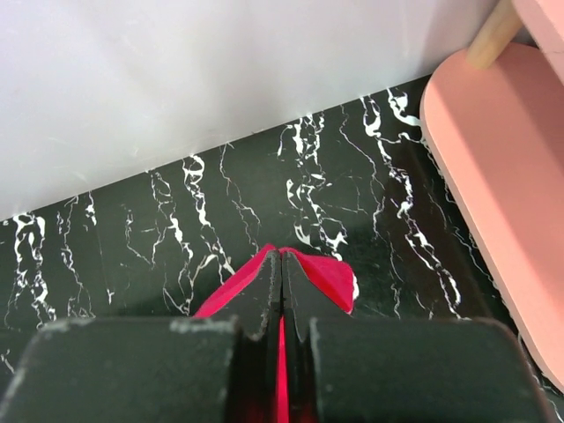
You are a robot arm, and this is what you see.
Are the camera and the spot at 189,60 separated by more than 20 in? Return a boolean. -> false
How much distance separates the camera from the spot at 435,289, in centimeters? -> 35.3 cm
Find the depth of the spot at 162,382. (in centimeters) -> 3.1 cm
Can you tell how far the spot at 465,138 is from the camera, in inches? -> 14.0 in
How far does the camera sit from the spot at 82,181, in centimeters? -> 39.5 cm
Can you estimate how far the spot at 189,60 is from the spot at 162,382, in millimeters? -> 291 mm
